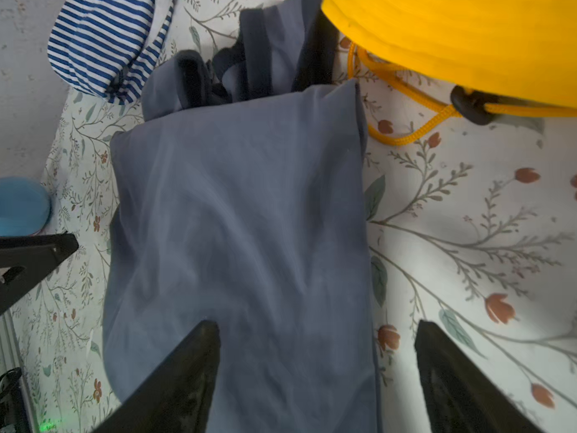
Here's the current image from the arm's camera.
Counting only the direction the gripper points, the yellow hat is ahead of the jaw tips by 2.7 inches.
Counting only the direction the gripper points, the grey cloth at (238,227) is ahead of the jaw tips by 2.9 inches.
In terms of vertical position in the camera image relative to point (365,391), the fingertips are further up.
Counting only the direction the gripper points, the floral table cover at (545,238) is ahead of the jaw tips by 1.3 inches.
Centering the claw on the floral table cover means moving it 3.8 inches to the right and 0.5 inches up.
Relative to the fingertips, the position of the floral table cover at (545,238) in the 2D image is higher.
